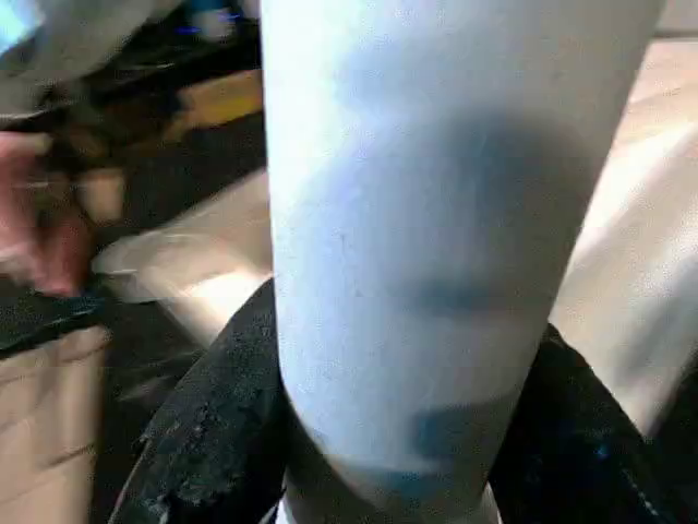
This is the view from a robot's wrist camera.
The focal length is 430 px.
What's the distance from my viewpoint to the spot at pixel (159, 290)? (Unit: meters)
0.344 m
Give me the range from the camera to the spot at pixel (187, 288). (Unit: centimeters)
33.6 cm
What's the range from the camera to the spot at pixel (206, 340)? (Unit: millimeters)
287 mm
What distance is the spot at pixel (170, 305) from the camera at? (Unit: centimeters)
32.6 cm
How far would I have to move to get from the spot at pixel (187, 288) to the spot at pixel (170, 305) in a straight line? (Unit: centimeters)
1.8 cm
